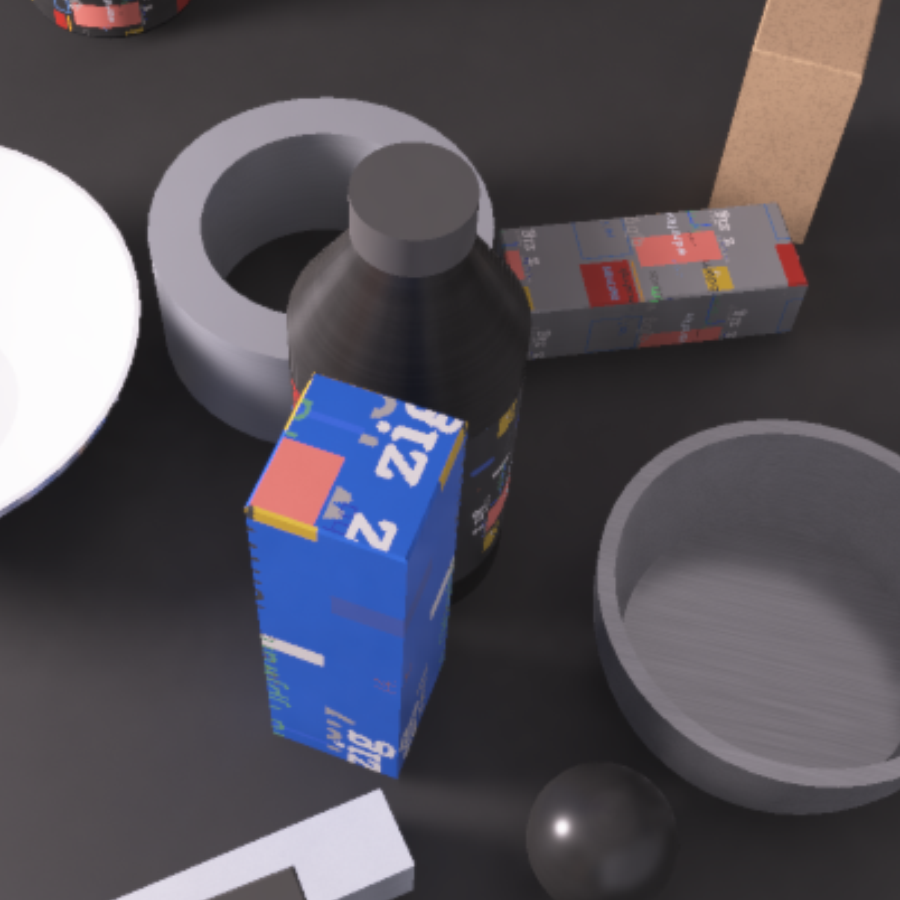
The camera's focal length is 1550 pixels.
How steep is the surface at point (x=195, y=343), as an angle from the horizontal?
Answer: About 90 deg.
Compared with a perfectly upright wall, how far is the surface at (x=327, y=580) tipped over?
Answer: About 0 deg.
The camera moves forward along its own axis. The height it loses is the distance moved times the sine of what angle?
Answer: About 57 deg.
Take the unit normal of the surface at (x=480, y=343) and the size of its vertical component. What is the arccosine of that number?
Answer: About 60 deg.
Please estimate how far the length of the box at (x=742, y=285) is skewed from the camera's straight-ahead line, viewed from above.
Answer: About 77 deg.
